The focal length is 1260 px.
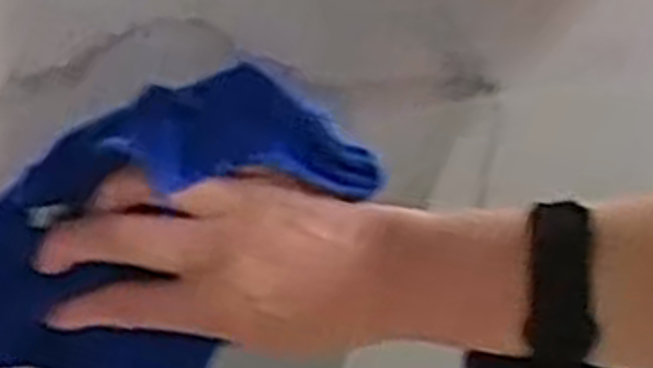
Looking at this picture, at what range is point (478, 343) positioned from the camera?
533mm

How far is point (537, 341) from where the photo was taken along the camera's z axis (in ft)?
1.74

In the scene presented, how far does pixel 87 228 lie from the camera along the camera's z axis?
1.610 feet

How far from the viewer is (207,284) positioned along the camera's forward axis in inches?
19.71

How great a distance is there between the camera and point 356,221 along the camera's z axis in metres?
0.53

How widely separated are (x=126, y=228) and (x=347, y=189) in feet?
0.31

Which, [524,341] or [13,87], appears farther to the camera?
[13,87]

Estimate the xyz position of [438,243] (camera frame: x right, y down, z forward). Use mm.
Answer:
(47, 25, 535)

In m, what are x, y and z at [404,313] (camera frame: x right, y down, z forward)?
(0.033, 0.054, 0.532)

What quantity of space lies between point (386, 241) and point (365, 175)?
0.03 m

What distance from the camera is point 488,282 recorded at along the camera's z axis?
1.744 feet

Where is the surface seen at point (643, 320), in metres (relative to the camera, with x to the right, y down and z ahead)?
(0.128, 0.055, 0.518)

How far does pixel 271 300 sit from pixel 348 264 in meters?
0.04

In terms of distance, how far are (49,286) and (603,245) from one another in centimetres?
22.8

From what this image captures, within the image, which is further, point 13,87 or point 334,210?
point 13,87

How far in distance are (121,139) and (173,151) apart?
0.02 meters

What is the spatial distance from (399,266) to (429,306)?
0.069ft

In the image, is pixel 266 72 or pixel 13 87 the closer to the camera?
pixel 266 72

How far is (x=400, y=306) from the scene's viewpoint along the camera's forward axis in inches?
20.94

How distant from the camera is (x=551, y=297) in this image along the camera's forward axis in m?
0.53

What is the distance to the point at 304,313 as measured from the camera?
0.52 metres
